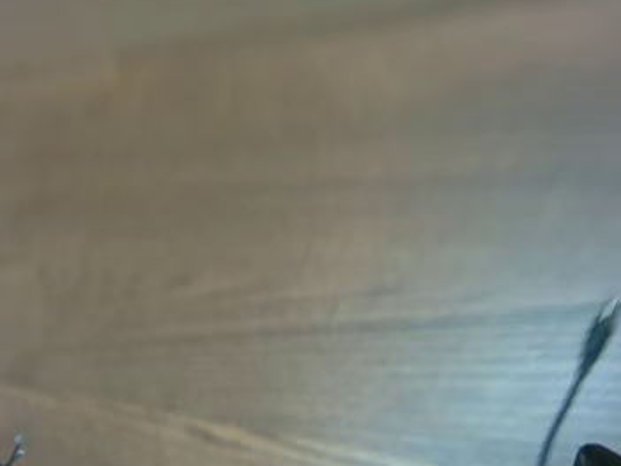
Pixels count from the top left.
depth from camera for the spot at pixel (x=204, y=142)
0.573 metres
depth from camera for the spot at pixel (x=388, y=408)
0.415 metres
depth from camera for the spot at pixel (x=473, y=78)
0.490 metres
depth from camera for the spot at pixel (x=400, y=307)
0.439 metres
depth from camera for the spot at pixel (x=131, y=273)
0.546 metres
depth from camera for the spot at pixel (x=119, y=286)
0.546 metres
